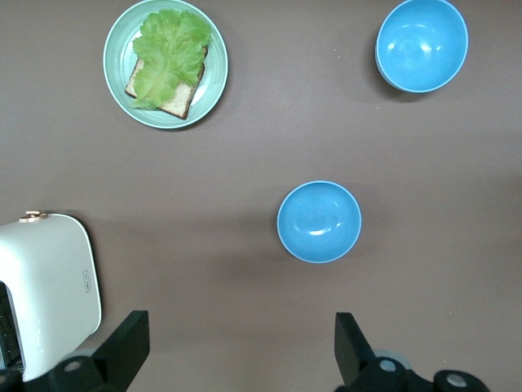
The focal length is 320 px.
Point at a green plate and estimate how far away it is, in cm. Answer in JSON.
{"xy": [120, 59], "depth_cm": 50.8}
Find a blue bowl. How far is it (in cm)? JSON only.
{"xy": [421, 46], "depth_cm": 50.1}
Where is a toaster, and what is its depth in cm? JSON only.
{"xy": [50, 293], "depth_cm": 44.1}
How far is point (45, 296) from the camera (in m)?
0.432
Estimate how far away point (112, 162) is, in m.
0.545
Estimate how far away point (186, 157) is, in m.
0.542
